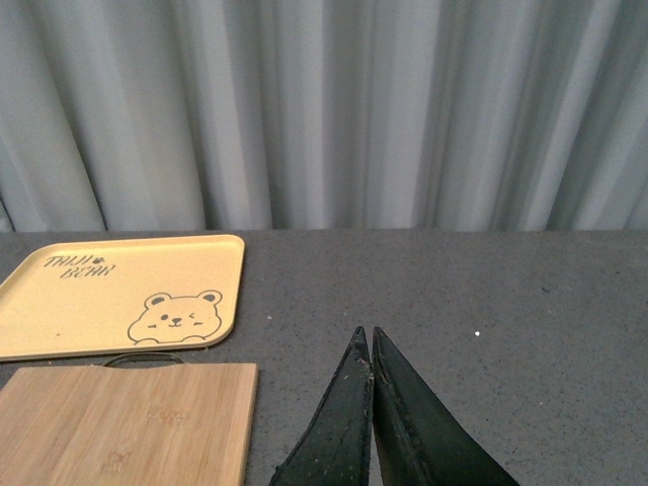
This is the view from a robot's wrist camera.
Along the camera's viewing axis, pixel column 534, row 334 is 18.0 inches out.
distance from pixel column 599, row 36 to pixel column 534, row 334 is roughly 15.3 inches
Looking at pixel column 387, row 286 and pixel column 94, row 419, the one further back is pixel column 387, row 286.
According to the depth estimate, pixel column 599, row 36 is 20.0 inches from the camera.
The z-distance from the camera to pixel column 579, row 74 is 21.1 inches.
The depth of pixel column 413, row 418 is 2.7 inches.
